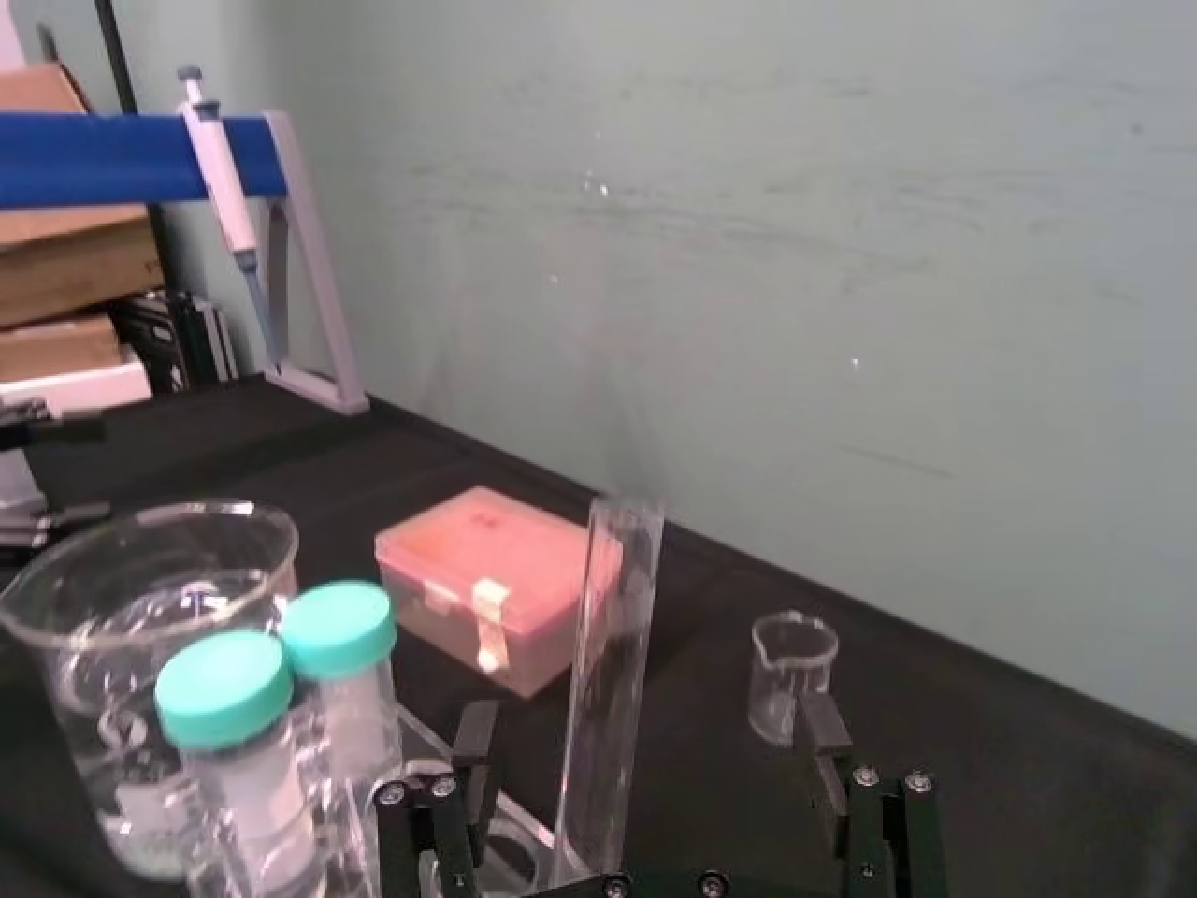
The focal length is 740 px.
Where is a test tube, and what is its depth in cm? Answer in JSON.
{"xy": [625, 524], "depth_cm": 17.4}
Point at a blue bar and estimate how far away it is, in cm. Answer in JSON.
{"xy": [60, 159], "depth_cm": 54.7}
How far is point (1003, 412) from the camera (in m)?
0.624
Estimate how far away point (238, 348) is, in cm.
169.6
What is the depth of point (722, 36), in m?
0.685
